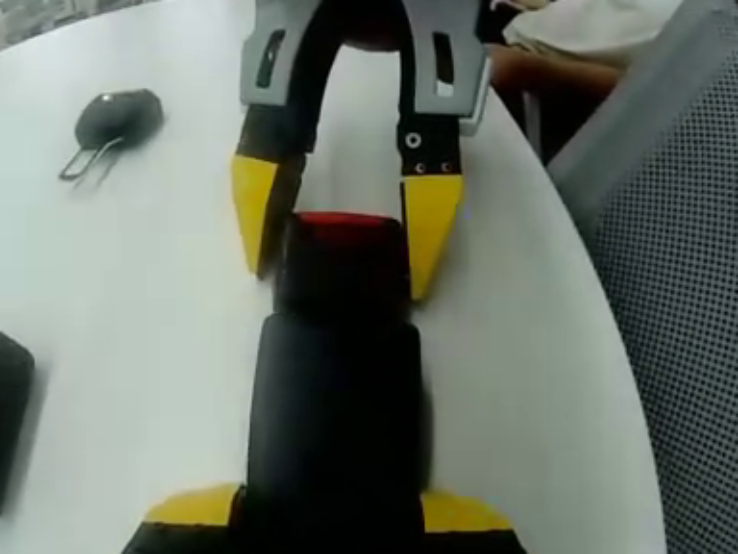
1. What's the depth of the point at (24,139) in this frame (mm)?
233
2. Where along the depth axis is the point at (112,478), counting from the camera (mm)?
110
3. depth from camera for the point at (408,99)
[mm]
140
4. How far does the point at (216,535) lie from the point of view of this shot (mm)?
74
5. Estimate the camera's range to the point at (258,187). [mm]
154
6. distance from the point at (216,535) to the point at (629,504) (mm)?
153
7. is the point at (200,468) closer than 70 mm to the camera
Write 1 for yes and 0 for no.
0
